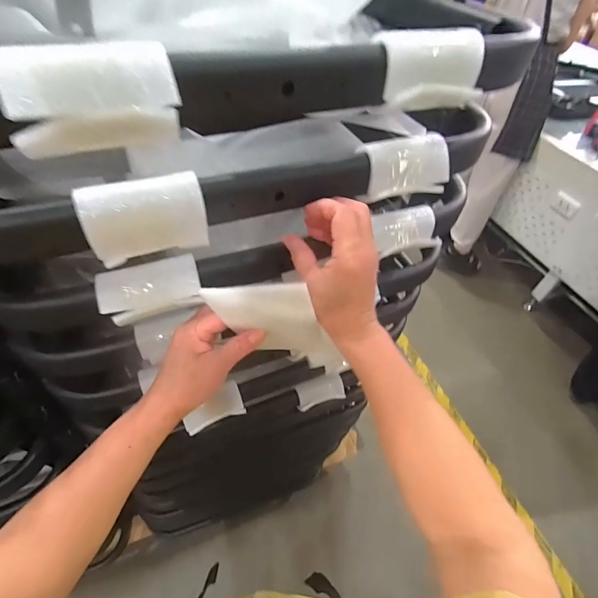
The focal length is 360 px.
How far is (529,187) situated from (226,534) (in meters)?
1.981

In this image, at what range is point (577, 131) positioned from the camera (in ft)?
6.018

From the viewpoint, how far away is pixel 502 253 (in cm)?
202.4

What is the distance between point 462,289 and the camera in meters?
2.234

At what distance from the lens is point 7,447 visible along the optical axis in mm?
472

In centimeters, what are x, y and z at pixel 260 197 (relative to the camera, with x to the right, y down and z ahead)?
(-3.1, -8.0, 28.3)

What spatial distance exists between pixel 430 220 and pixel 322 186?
152mm

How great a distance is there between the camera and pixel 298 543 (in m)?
1.184

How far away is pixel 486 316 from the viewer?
2177 millimetres

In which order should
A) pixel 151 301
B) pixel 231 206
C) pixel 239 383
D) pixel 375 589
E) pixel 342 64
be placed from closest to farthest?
pixel 342 64
pixel 231 206
pixel 151 301
pixel 239 383
pixel 375 589

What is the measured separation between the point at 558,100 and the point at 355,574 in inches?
90.64

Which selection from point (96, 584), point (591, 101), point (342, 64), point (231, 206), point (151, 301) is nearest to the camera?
point (342, 64)

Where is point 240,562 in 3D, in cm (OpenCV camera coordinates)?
(-18.0, 80.8, 109.8)

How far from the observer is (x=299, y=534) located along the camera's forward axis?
120.3 centimetres

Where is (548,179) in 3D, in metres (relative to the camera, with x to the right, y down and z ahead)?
(1.174, -0.562, 1.684)

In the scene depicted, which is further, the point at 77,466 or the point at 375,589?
the point at 375,589

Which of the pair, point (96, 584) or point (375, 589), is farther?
point (375, 589)

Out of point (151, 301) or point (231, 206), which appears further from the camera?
point (151, 301)

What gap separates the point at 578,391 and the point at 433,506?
73.70 inches

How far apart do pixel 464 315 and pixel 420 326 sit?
30.7 cm

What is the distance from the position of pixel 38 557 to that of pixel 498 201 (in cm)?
219.2

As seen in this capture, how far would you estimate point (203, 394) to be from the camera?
30.6 cm

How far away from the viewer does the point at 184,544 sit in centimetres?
103.2
